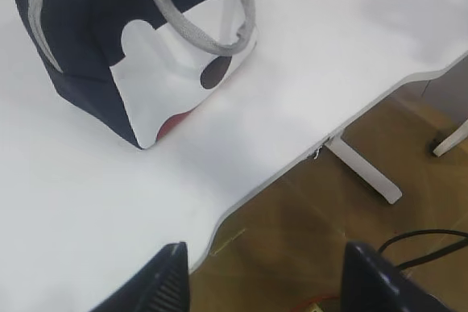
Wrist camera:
sideways + vertical offset from gripper axis to the lunch bag at [138, 59] Left: 0.117m, up: 0.036m.
What's the approach-axis offset to the lunch bag at [138, 59] from the fingertips? Roughly 0.285m.
